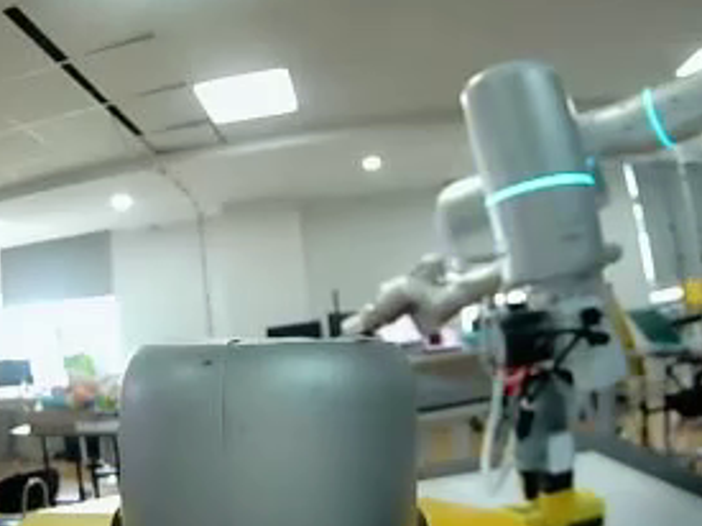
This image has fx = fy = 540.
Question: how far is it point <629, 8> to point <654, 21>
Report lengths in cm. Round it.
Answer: That's roughly 31 centimetres.

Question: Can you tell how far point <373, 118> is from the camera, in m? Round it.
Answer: Depth: 4.13 metres.

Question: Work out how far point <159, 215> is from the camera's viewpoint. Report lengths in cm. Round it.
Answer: I'd say 491 centimetres.

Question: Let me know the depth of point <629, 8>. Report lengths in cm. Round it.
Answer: That's 278 centimetres.

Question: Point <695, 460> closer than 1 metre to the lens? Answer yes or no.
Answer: no

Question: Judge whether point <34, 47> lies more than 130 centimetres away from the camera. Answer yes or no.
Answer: yes

